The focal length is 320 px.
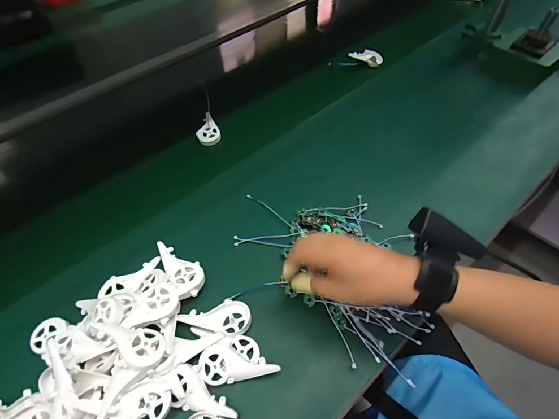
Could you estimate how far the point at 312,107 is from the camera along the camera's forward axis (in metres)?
0.786

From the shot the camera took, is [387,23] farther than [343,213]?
Yes

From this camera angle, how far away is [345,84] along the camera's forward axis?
759 mm

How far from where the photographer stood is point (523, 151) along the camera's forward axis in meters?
0.579

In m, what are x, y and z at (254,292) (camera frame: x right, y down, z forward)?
(-0.035, 0.114, 0.434)

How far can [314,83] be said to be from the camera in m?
0.776

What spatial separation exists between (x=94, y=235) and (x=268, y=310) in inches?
12.03

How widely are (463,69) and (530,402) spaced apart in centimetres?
77.5

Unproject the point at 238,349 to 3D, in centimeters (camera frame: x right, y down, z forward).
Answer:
(-5.0, 17.1, 38.7)

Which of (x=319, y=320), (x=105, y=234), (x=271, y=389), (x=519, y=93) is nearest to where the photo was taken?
(x=271, y=389)

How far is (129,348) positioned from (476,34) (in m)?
0.960

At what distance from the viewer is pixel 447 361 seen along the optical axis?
0.554 metres

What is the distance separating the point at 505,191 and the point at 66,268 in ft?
2.281

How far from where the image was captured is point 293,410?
360 millimetres

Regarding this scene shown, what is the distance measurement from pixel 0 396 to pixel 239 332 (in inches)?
11.28

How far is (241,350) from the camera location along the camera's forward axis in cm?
38.7

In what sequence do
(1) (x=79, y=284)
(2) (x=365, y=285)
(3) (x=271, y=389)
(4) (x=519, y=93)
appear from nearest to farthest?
(2) (x=365, y=285)
(3) (x=271, y=389)
(1) (x=79, y=284)
(4) (x=519, y=93)

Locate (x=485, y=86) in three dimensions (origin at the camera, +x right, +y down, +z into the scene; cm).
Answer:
(48.0, -28.7, 74.3)

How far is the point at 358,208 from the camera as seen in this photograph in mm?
510

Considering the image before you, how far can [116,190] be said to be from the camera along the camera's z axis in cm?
55.8

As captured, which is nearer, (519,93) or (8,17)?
(519,93)

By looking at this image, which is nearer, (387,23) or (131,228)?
(131,228)

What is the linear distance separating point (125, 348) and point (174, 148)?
38.5 centimetres
